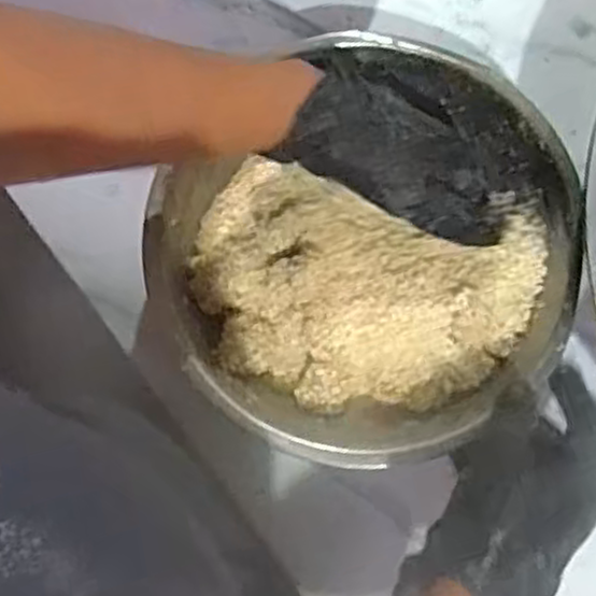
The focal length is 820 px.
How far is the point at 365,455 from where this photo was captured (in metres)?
0.435

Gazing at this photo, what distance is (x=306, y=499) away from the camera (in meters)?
0.488

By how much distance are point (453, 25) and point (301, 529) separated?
0.344 meters

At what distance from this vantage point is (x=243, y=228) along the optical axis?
49.7cm

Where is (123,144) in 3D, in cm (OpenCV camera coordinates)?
(-7.6, -6.8, 35.3)

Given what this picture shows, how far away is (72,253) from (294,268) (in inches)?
5.99

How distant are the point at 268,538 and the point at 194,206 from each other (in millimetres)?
196

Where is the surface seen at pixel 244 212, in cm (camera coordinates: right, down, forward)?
(-3.2, -5.4, 50.0)

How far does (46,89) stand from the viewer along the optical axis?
1.054 ft

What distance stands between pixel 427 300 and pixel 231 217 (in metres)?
0.133

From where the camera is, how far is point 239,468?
1.641 feet

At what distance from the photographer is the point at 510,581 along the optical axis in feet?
1.128

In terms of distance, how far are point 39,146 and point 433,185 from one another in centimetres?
19.3

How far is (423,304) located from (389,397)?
0.191 feet

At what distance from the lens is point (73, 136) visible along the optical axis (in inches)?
13.26

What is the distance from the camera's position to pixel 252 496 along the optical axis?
0.495m

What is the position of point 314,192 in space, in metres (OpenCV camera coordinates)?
(0.010, -0.064, 0.482)

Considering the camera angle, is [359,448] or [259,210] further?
[259,210]

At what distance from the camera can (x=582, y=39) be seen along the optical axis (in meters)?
0.541
